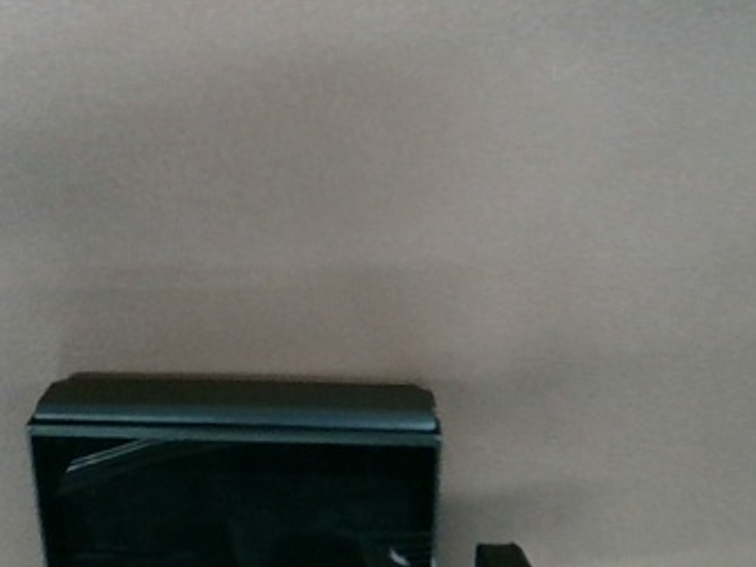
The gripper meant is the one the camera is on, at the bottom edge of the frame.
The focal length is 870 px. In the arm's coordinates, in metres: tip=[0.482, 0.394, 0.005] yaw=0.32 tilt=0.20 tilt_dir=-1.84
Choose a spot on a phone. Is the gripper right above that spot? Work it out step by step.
Phone: pixel (239, 525)
Spot straight below the gripper: (220, 563)
Offset right in the picture: about 0.005 m
Offset up in the picture: about 0.015 m
Picture right, in the arm's axes = (cos(yaw), sin(yaw)) = (cos(0.32), sin(0.32)) = (0.949, 0.315)
Picture up, in the arm's axes = (-sin(yaw), cos(yaw)) = (-0.315, 0.949)
Move = offset right * picture right + offset up * picture up = 0.005 * (0.949, 0.315) + 0.015 * (-0.315, 0.949) = (0.000, 0.016) m
Goal = tip + move = (0.482, 0.394) + (0.000, 0.016) = (0.482, 0.410) m
Distance to move = sqrt(0.000^2 + 0.016^2) = 0.016 m
Lined up (within 0.02 m)? 0.016 < 0.02, so yes
